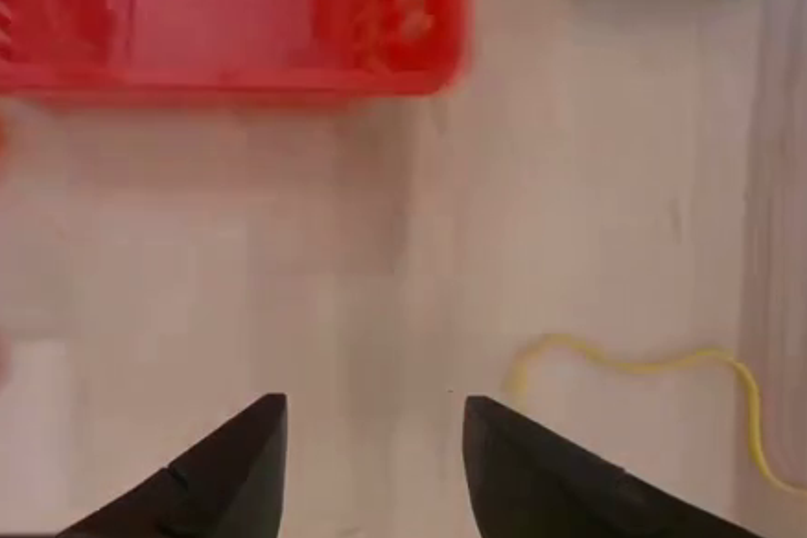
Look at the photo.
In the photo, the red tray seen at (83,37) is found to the left of the gripper.
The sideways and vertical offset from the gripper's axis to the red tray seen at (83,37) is 0.074 m left and 0.069 m up.
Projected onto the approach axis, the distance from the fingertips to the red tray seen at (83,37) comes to 0.075 m.
